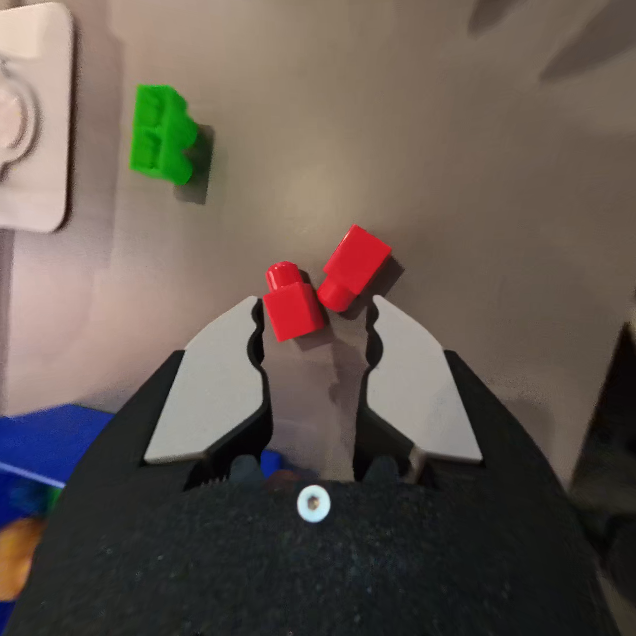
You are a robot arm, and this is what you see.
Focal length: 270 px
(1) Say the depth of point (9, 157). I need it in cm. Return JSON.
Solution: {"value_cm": 29}
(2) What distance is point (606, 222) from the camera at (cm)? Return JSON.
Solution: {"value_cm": 17}
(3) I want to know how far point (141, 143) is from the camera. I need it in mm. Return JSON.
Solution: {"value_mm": 217}
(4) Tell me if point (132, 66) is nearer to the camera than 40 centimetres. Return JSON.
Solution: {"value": true}
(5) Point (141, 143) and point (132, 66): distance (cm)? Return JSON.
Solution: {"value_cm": 11}
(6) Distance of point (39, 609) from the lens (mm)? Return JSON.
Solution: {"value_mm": 41}
